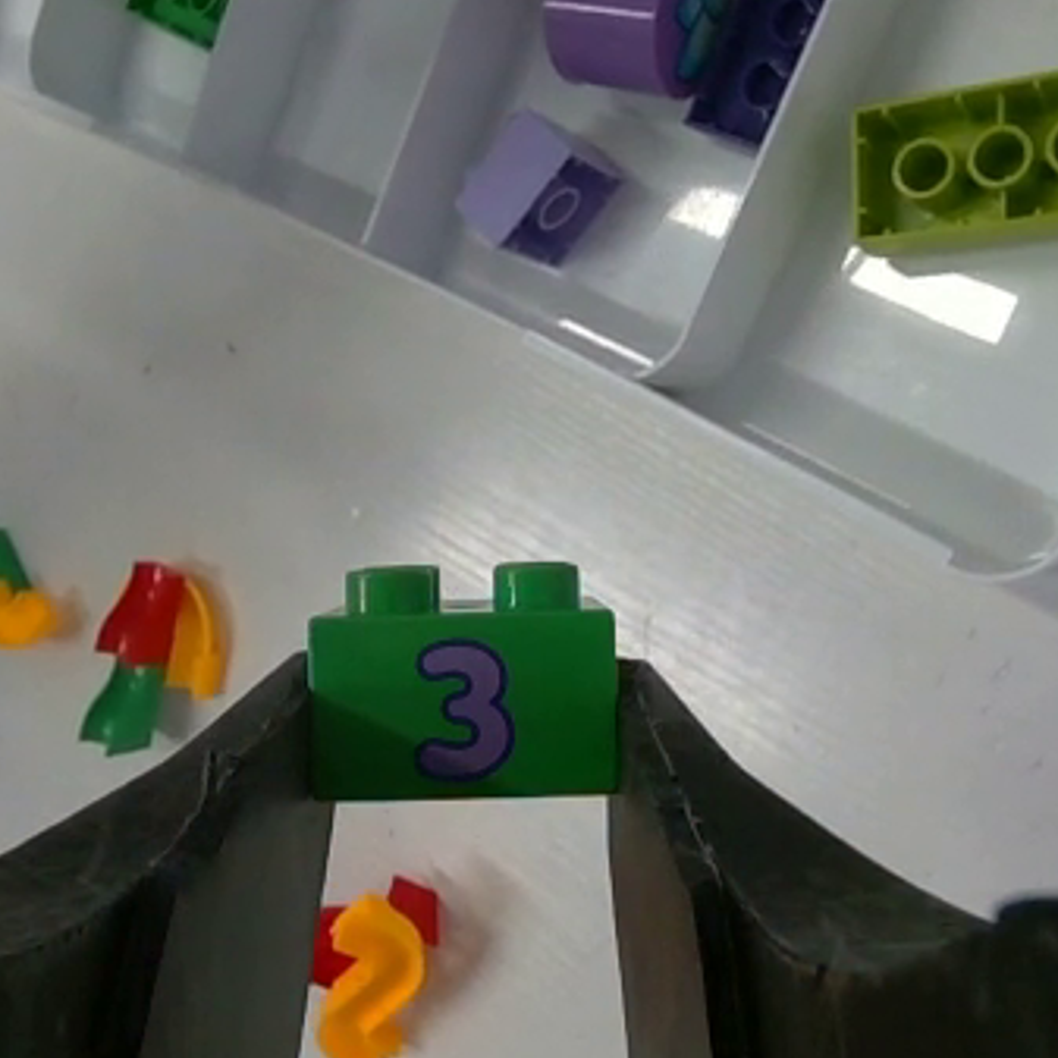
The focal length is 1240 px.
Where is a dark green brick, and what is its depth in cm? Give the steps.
Pixel: (463, 701)
Opposite edges: (309, 686), (616, 678)
Size in pixels = √((616 - 309)² + (686 - 678)²) = 307 px
True size ≈ 3.4 cm
Depth = focal length × true size / size in pixels = 1240 × 3.4 / 307 = 13.7 cm
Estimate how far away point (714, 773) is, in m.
0.101
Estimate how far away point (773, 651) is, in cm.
31.8
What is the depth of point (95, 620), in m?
0.453
